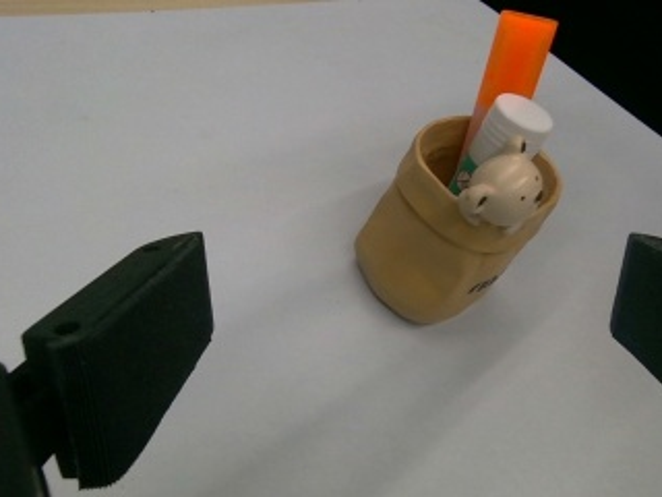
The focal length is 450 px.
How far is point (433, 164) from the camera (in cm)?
23.2
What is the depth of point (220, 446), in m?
0.171
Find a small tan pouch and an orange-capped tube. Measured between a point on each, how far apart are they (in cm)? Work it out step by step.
Small tan pouch: at (433, 259), depth ≈ 19.7 cm
Orange-capped tube: at (524, 32), depth ≈ 18.7 cm
Difference in the image plane ≈ 10.2 cm
Depth difference = 19.7 - 18.7 = 1.0 cm
Straight-line distance = sqrt(difference in the image plane^2 + depth difference^2) = sqrt(10.2^2 + 1.0^2) = 10.2 cm
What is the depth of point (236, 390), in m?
0.185
